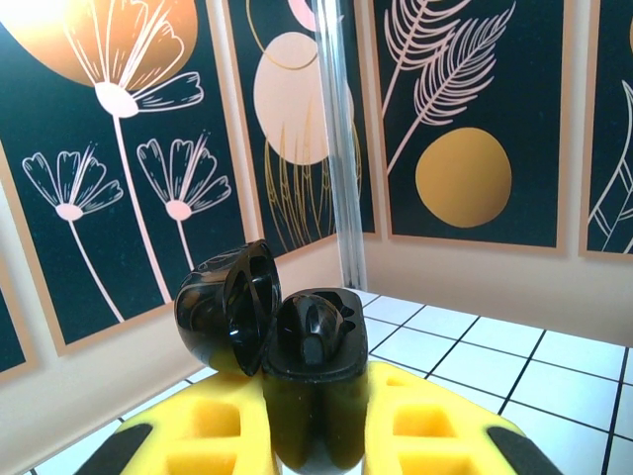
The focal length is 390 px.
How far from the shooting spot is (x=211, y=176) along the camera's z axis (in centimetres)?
63.6

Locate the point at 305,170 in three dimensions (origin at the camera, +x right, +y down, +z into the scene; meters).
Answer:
(-0.019, -0.140, 0.797)

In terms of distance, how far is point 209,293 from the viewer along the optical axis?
0.072m

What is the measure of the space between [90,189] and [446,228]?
60.0 centimetres

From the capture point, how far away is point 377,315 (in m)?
0.720

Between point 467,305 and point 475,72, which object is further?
point 467,305

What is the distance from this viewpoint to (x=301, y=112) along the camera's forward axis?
776 millimetres

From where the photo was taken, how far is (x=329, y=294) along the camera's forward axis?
0.102m

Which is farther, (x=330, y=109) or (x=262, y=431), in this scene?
(x=330, y=109)

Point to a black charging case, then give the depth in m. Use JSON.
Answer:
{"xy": [315, 377], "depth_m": 0.066}

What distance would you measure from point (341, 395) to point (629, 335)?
72.0 centimetres

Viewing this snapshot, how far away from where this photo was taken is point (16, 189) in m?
0.447

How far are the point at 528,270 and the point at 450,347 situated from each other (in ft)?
0.702

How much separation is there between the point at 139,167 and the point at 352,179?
1.471 feet

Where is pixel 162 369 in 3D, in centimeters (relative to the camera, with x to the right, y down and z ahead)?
(-23.3, 19.9, 59.6)

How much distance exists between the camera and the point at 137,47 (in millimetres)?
533

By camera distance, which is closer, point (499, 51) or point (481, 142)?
point (499, 51)

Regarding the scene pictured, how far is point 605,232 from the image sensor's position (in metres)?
0.582
